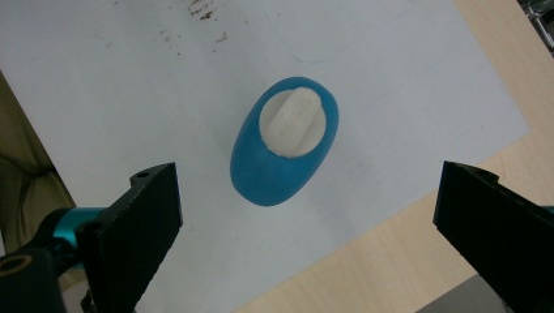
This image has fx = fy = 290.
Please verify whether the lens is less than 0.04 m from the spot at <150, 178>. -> no
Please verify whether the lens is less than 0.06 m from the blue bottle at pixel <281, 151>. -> no
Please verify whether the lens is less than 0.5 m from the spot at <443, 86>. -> yes
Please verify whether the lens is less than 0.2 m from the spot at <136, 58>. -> no
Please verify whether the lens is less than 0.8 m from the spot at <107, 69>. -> yes
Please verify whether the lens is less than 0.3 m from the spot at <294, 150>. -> yes
